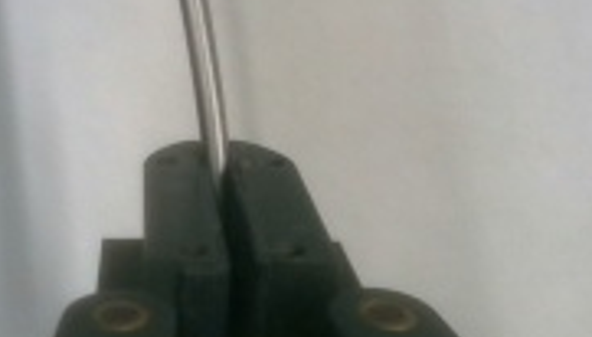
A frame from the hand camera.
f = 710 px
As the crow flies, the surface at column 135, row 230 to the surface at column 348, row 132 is 59 mm.
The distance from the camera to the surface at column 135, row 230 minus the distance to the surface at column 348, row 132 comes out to -28 mm.
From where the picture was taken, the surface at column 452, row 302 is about 187 mm away.
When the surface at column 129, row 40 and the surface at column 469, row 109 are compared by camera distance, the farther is the surface at column 469, row 109.
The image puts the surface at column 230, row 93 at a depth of 169 mm.
